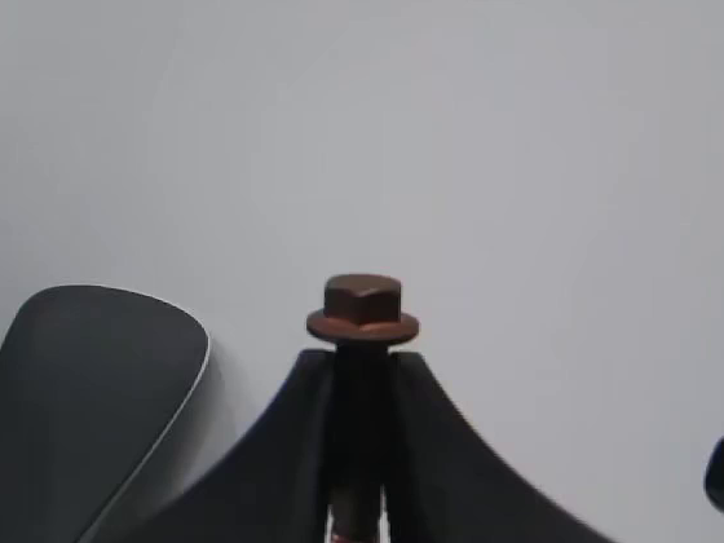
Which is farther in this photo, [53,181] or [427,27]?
[53,181]

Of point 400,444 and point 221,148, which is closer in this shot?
point 400,444

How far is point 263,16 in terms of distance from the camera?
1.01 metres

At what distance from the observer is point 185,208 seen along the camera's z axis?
1097mm

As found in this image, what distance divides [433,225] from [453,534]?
80.6 centimetres

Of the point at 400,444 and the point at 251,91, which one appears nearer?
the point at 400,444

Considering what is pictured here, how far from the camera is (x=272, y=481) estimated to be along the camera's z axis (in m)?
0.08

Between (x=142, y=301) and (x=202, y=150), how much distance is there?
279mm

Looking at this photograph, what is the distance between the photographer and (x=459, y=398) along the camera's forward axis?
2.688 feet

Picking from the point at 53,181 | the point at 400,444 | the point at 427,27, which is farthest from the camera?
the point at 53,181

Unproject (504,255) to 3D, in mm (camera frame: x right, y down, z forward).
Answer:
(180, -21, 811)

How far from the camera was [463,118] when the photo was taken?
843mm

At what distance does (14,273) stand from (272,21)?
2.559ft

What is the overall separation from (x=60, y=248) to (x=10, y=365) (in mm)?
250

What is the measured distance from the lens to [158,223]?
112.7 centimetres

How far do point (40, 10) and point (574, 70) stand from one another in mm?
1096

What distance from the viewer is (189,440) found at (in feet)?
3.39

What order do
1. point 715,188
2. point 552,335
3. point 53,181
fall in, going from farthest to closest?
point 53,181
point 552,335
point 715,188

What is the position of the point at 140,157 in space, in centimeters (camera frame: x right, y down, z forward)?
(-40.6, -21.0, 115.3)

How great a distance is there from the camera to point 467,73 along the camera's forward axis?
2.753ft

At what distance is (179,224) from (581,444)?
723 mm

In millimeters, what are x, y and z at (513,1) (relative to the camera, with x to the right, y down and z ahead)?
(194, -345, 804)

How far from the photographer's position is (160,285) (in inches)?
43.82
